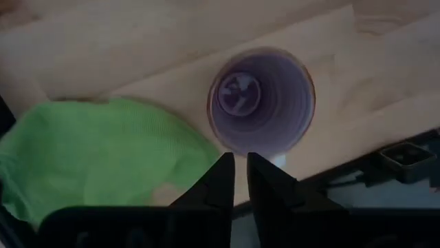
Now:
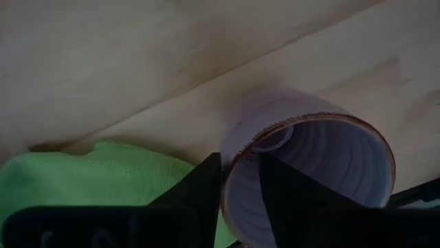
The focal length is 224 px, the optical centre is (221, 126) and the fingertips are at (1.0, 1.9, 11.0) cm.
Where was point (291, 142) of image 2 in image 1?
[259, 108]
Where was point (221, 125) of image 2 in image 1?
[205, 92]
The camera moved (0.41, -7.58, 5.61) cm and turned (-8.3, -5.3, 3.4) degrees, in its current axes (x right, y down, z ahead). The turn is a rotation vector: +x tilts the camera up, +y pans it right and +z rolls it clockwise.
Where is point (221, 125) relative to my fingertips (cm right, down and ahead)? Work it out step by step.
Match in image 1: (205, 92)
Lens distortion: small
Without the rotation = (205, 92) rotated by (8.3, 5.3, -3.4) degrees = (223, 58)
Shift in y = 58 - 125 = -67 px
Pixels from centre = 58 - 126 = -68 px
Depth = (focal length * move down - pixels from centre * move ahead) / shift = (224 * (-7.58) - (-68) * 5.61) / (-67) = (-1697.92 - (-381.48)) / (-67) = -1316.44 / (-67) = 19.6 cm
Right of the camera = (x - centre x) * depth / focal length = (221 - 221) * 19.6 / 224 = 0.0 cm
Down from the camera = (y - centre y) * depth / focal length = (125 - 126) * 19.6 / 224 = -0.1 cm
From the fingertips = (right, down, depth) - fingertips = (0.0, -0.1, 19.6) - (1.0, 1.9, 11.0) = (-1.0, -2.0, 8.6) cm
If I closed now, would that point be between the fingertips? no
